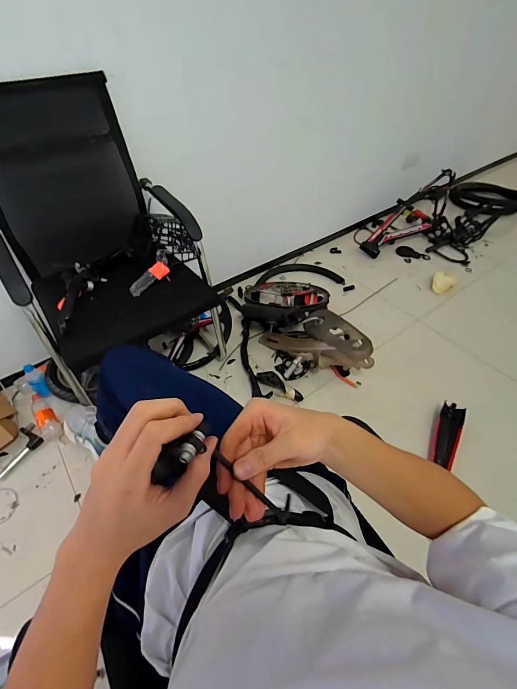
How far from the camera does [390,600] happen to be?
281 millimetres

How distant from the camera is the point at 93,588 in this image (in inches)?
9.85

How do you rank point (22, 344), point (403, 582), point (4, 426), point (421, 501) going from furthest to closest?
point (22, 344) → point (4, 426) → point (421, 501) → point (403, 582)

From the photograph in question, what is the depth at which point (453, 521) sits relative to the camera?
1.184 feet

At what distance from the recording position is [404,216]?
2.074 m

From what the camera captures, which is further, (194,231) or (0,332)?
(0,332)

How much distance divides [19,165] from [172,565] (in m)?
1.138

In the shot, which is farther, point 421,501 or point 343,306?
point 343,306

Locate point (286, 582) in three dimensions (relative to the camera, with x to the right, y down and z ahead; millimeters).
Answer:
(30, 254, 355)

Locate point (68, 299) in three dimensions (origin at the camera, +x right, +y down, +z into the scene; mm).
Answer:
(-551, -131, 964)

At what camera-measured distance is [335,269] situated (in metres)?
1.881

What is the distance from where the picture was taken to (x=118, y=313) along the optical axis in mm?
1012

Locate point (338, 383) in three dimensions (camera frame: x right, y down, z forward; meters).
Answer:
(0.327, 0.158, 1.362)

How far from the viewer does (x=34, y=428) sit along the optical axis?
120.0cm

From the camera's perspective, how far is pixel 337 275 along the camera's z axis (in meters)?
1.831

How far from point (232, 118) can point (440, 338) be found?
1364 millimetres

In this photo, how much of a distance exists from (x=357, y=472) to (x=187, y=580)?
0.254m

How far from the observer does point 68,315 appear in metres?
0.946

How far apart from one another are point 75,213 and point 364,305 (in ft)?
4.501

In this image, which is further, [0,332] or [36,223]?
[0,332]

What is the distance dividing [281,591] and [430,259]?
6.547 feet

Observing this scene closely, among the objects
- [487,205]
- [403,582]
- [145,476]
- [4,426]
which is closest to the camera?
[145,476]

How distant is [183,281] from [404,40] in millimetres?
1509
